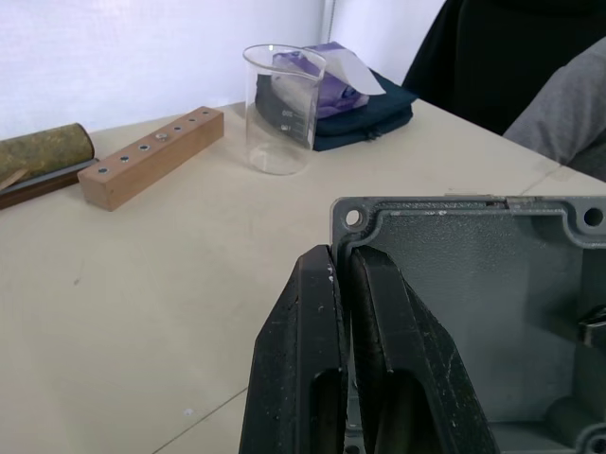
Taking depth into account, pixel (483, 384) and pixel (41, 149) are 41.2 cm apart.
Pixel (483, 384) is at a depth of 10.8 cm.
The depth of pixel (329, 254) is 8.9 cm.
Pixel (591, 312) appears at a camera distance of 10.5 cm.
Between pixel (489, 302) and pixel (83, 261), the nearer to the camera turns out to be pixel (489, 302).
